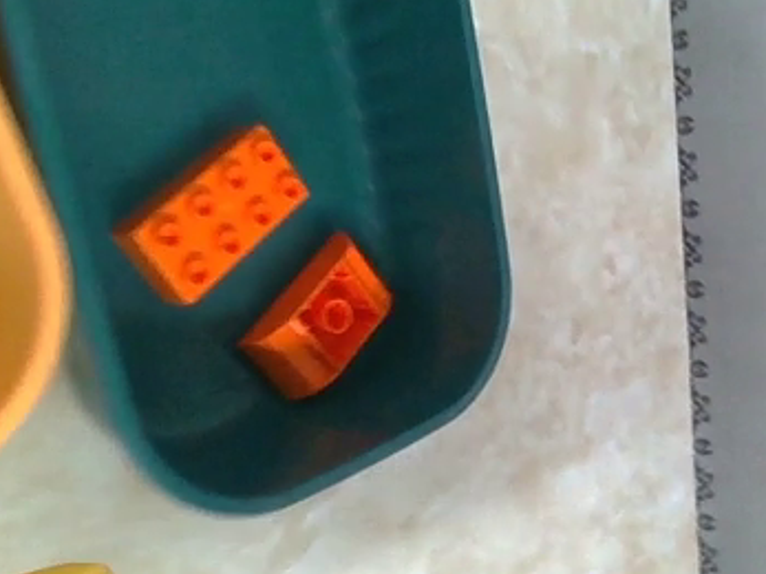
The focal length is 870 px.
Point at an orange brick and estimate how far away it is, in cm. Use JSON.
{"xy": [208, 221], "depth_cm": 30.0}
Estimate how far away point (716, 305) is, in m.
0.624
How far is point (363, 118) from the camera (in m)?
0.363
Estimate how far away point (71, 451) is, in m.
0.292
